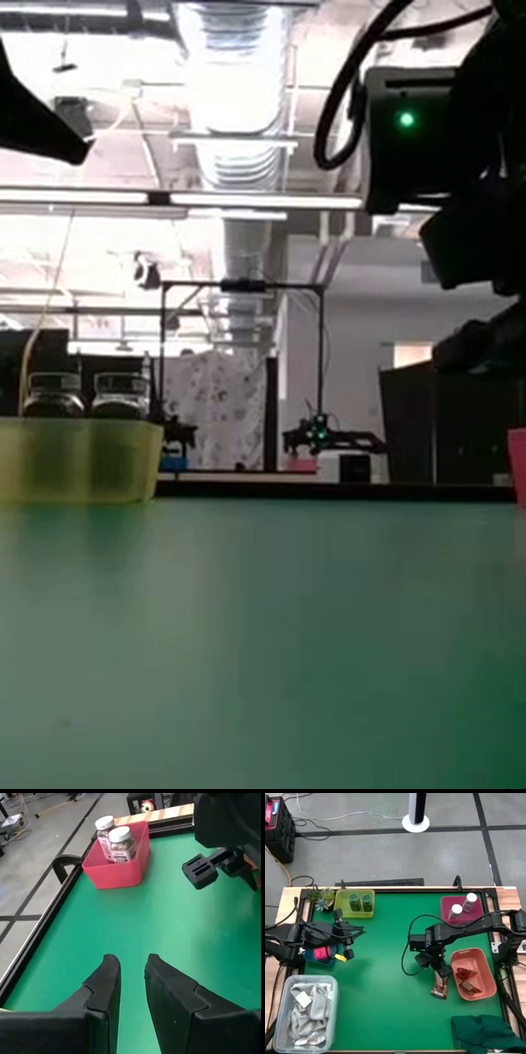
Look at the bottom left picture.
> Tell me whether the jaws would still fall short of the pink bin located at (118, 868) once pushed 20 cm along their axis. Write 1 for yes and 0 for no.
1
